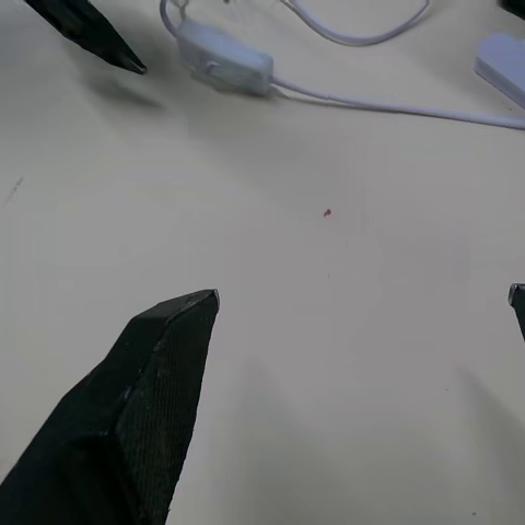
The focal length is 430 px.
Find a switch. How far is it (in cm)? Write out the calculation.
Pixel: (231, 67)
Endpoints: (177, 39), (269, 85)
Apparent size = √((269 - 177)² + (85 - 39)²) = 103 px
Real size ≈ 6.3 cm
Distance from the camera = focal length · real size / apparent size = 430 · 6.3 / 103 = 26.3 cm
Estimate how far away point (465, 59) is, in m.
0.305
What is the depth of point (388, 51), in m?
0.306
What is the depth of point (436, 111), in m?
0.268
